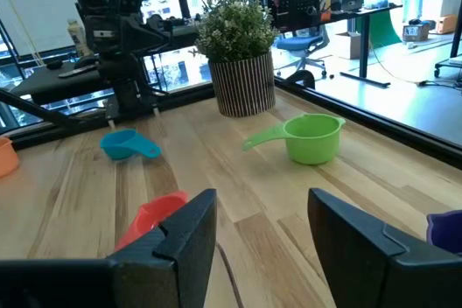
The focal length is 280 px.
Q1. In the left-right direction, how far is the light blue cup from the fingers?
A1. left: 21.2 centimetres

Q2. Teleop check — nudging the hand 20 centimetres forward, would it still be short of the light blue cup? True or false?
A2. true

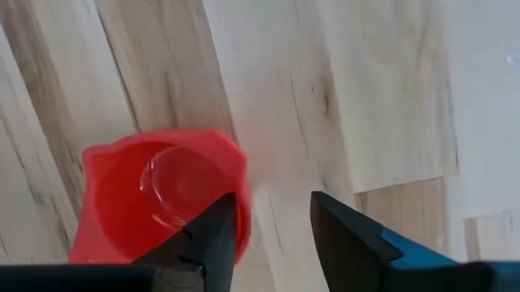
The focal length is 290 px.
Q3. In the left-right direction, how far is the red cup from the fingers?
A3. left: 5.1 centimetres

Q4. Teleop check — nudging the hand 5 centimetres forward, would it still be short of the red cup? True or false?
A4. false

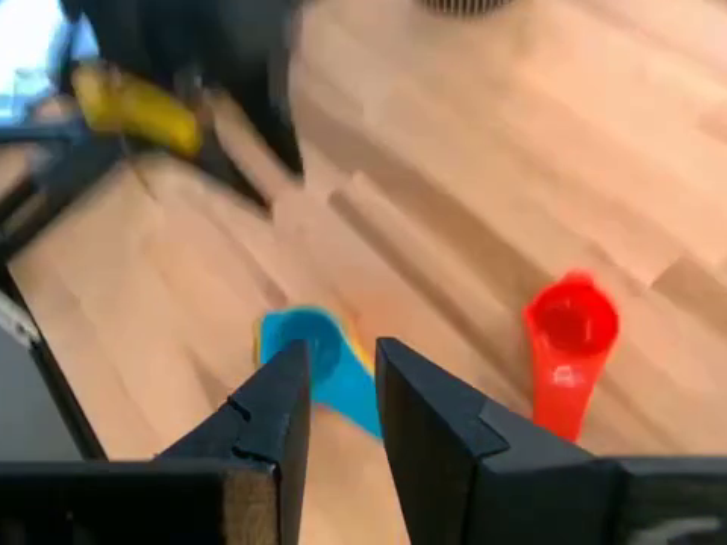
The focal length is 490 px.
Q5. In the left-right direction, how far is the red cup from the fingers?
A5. right: 19.7 centimetres

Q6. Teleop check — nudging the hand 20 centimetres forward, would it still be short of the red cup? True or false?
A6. true

